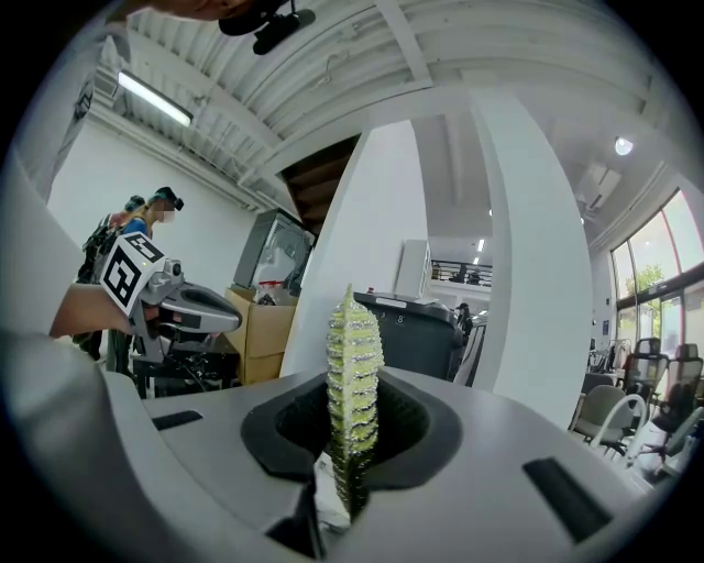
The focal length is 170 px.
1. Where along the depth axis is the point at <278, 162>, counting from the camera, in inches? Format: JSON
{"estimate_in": 67.6}
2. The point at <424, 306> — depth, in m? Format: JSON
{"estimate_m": 0.629}
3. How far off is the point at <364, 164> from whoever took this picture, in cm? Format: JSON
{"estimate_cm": 113.8}
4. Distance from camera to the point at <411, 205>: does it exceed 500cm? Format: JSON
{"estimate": false}
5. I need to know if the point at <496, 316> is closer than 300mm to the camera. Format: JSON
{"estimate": false}
